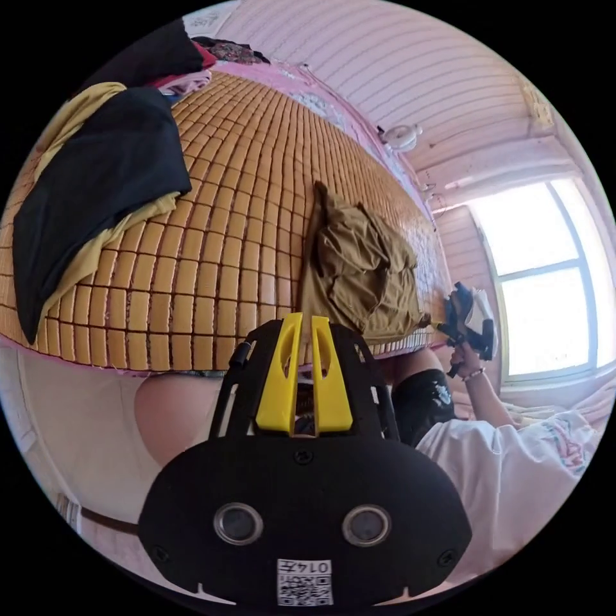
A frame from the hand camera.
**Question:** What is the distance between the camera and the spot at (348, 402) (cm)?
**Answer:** ~6.9cm

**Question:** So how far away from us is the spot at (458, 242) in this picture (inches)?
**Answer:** ~57.7in

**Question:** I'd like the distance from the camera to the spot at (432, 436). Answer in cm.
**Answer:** ~26.4cm

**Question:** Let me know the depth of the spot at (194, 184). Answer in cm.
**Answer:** ~17.8cm

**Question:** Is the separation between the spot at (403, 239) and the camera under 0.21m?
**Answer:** no

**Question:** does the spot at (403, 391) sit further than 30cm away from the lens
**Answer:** yes

